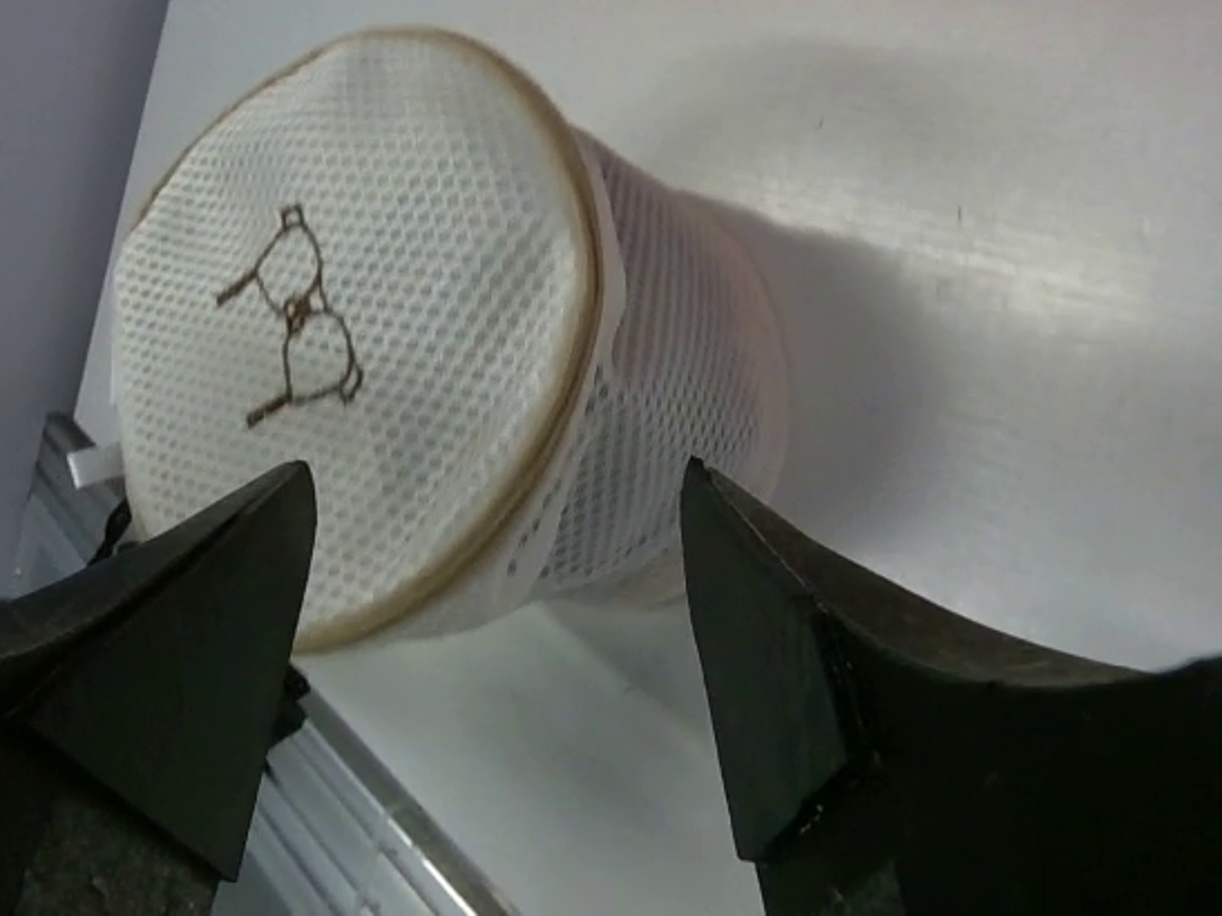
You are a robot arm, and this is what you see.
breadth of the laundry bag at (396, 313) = 20.6 centimeters
